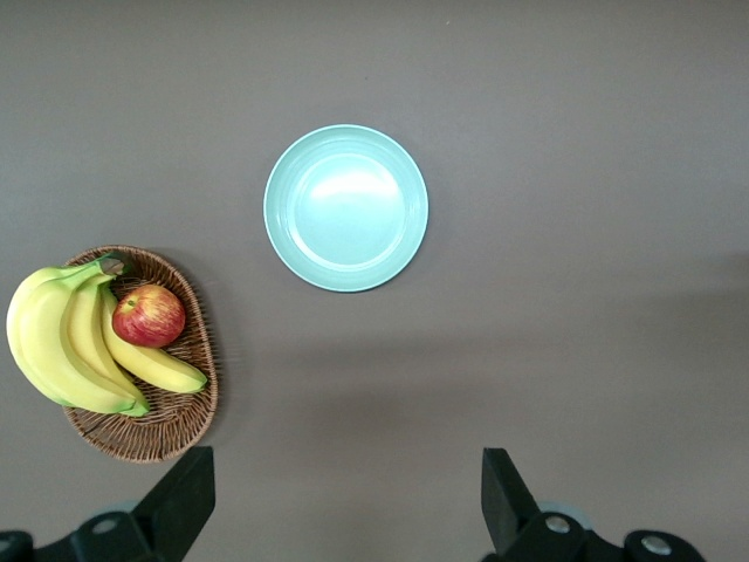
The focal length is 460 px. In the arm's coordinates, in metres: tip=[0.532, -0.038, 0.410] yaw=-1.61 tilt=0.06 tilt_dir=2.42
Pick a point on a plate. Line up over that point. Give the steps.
Plate: pixel (346, 204)
Going straight down, the gripper lands at: (382, 291)
Error right in the picture ≈ -0.041 m
Error up in the picture ≈ 0.109 m
Picture right, in the arm's axes = (cos(yaw), sin(yaw)) = (cos(-1.61), sin(-1.61)) = (-0.039, -0.999)
Picture up, in the arm's axes = (-sin(yaw), cos(yaw)) = (0.999, -0.039)
Move = error right × picture right + error up × picture up = -0.041 × (-0.039, -0.999) + 0.109 × (0.999, -0.039) = (0.110, 0.037) m
Target = tip + move = (0.532, -0.038) + (0.110, 0.037) = (0.642, -0.001) m
Length of the move = √(0.110² + 0.037²) = 0.116 m
Lined up to begin with (within 0.02 m)? 0.116 ≥ 0.02, so no
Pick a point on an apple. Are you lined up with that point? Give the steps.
Apple: pixel (149, 315)
Going straight down, the gripper lands at: (382, 291)
Error right in the picture ≈ -0.263 m
Error up in the picture ≈ -0.013 m
Picture right, in the arm's axes = (cos(yaw), sin(yaw)) = (cos(-1.61), sin(-1.61)) = (-0.039, -0.999)
Picture up, in the arm's axes = (-sin(yaw), cos(yaw)) = (0.999, -0.039)
Move = error right × picture right + error up × picture up = -0.263 × (-0.039, -0.999) + (-0.013) × (0.999, -0.039) = (-0.003, 0.263) m
Target = tip + move = (0.532, -0.038) + (-0.003, 0.263) = (0.529, 0.225) m
Length of the move = √((-0.003)² + 0.263²) = 0.263 m
Lined up (within 0.02 m)? 0.263 ≥ 0.02, so no
